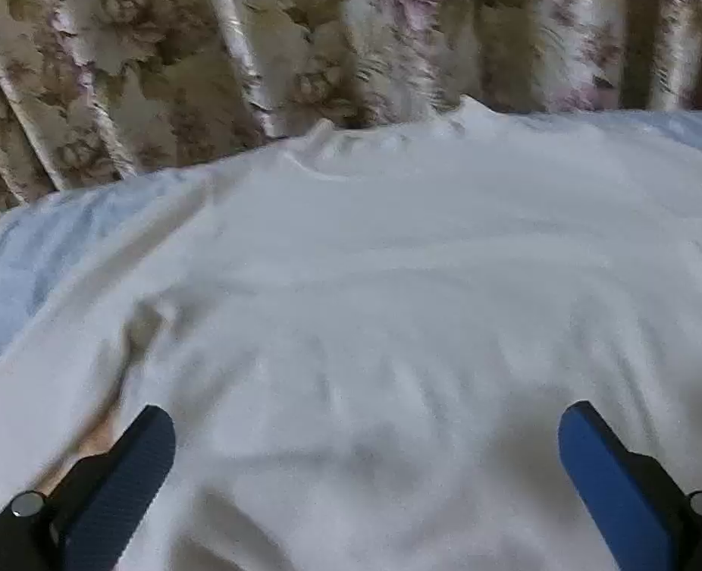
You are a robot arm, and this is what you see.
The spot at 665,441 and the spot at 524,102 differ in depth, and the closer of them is the spot at 665,441.
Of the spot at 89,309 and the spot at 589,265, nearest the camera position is the spot at 589,265.
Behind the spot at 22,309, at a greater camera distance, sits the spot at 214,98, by 0.314 meters.
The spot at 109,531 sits 0.074 meters from the camera.
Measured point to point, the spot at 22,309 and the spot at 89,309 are 0.089 meters apart.
